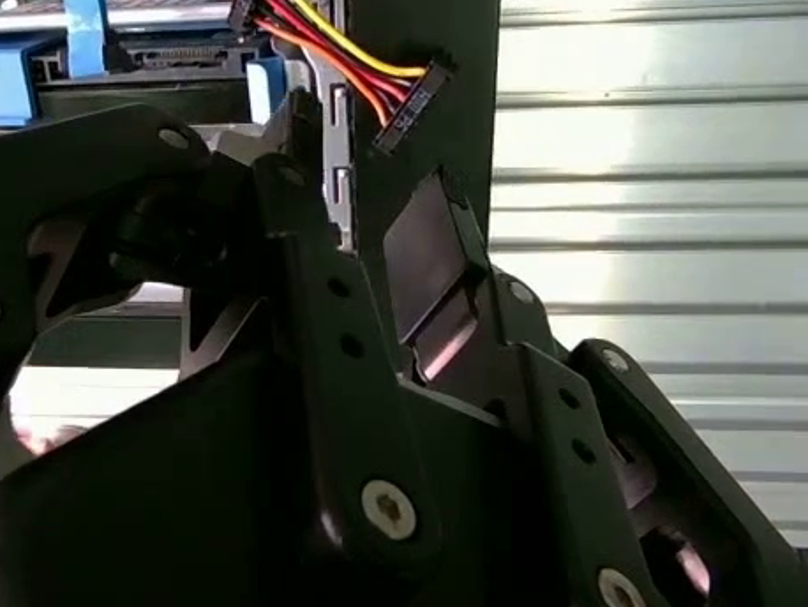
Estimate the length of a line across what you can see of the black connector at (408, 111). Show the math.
True size ≈ 2.4 cm
Endpoints: (379, 150), (445, 65)
Size in pixels = √((445 - 379)² + (150 - 65)²) = 108 px
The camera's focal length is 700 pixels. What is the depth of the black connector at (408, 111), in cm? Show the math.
Distance from the camera = focal length × true size / size in pixels = 700 × 2.4 / 108 = 15.6 cm
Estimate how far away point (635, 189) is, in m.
0.356
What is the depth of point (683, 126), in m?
0.340
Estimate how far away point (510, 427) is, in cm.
9.3
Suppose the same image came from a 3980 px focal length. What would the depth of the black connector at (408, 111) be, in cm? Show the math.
Distance from the camera = focal length × true size / size in pixels = 3980 × 2.4 / 108 = 88.4 cm
